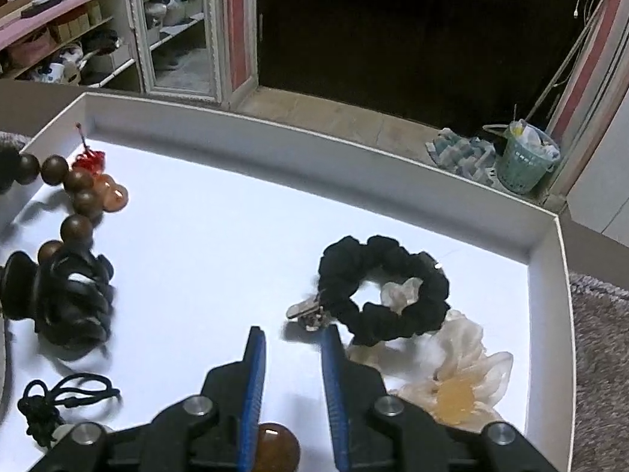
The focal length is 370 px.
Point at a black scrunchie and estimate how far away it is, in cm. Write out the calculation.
Position in the image: (348, 260)
Edges: (318, 292), (449, 289)
Apparent size = sqrt((449 - 318)**2 + (292 - 289)**2) = 131 px
Actual size ~ 5.8 cm
Distance = focal length * actual size / apparent size = 370 * 5.8 / 131 = 16.4 cm
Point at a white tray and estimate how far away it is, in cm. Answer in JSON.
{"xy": [231, 217], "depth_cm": 20.8}
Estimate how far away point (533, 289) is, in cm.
18.3
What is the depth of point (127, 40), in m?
1.357
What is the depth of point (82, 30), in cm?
114.9
